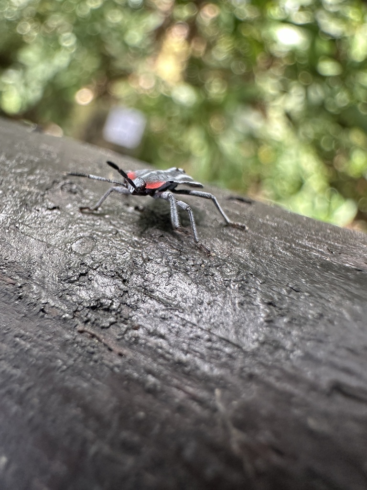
What distance separates pixel [233, 356] from the insect at [159, 190]? ~3.2 centimeters
5.5 centimeters — is the insect closer than that to the camera? Return a boolean. false
Where along the depth axis is pixel [223, 314], counting from the camera? ~5.1 centimeters
